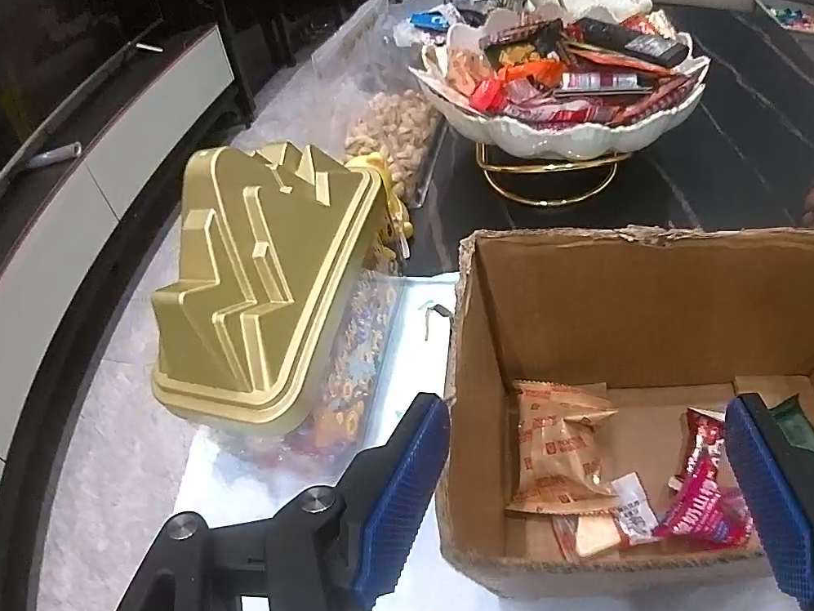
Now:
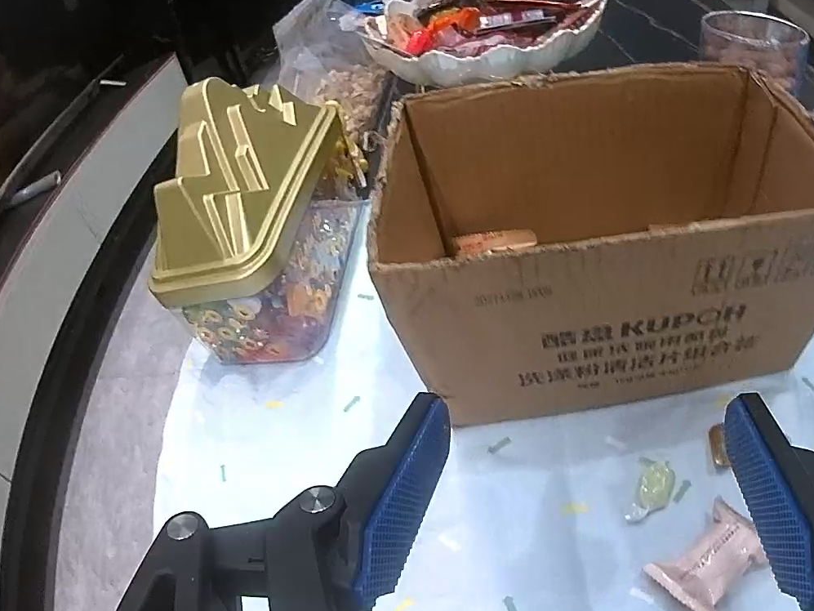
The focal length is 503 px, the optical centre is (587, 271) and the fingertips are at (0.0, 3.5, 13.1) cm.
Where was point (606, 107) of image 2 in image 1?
[724, 270]
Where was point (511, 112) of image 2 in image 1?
[611, 266]
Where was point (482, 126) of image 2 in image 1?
[572, 276]
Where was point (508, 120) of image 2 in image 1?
[605, 274]
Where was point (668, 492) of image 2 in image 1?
out of view
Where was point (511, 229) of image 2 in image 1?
[586, 383]
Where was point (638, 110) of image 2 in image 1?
[760, 277]
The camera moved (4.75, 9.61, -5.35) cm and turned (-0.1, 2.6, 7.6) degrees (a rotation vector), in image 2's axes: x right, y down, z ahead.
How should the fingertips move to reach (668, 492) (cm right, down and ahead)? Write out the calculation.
In image 1: out of view, so can't triangulate
Depth by eye: about 26.8 cm
Right of the camera: about 4.7 cm
Down from the camera: about 12.8 cm
Offset = (right, down, depth) - fingertips = (4.7, 12.8, 26.8) - (0.0, 3.5, 13.1) = (4.7, 9.3, 13.7) cm
Between the fingers? no
